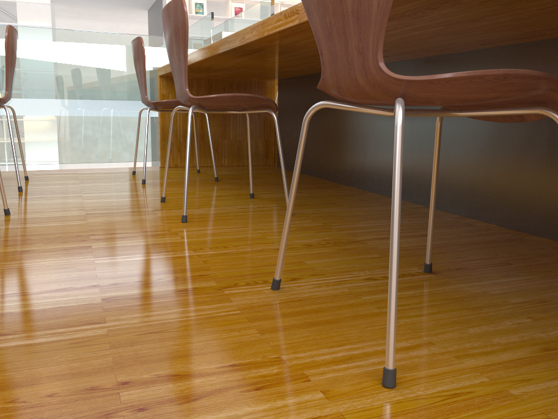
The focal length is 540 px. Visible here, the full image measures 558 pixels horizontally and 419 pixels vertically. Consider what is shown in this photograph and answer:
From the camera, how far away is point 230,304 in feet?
3.24

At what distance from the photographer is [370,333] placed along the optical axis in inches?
34.1

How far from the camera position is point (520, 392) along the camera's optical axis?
685 mm

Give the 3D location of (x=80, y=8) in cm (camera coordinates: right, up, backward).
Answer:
(-389, 395, -1060)

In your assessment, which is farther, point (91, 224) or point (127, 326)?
point (91, 224)

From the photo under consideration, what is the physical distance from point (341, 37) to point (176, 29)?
102cm

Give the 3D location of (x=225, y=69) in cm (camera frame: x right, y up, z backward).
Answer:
(-27, 70, -270)

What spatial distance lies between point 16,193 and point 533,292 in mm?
2000

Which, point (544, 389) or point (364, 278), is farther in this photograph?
point (364, 278)

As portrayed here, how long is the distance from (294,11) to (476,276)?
2.48 ft

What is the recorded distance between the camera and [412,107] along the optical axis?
6.90ft

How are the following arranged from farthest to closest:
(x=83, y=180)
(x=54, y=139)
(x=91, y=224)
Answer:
(x=54, y=139), (x=83, y=180), (x=91, y=224)

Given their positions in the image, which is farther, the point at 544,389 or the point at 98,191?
the point at 98,191

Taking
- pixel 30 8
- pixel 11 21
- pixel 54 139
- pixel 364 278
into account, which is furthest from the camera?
pixel 11 21

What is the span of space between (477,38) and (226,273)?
3.17ft

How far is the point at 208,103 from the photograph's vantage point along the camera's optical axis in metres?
1.74

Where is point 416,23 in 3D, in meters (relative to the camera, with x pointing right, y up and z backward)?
(0.33, 0.44, -1.27)

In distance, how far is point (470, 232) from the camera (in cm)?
162

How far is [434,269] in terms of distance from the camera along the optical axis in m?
1.22

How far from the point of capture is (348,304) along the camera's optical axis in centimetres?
99

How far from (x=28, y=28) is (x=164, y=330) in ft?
8.92

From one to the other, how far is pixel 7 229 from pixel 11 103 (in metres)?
1.72

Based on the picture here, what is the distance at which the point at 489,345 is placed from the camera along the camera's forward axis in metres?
0.82
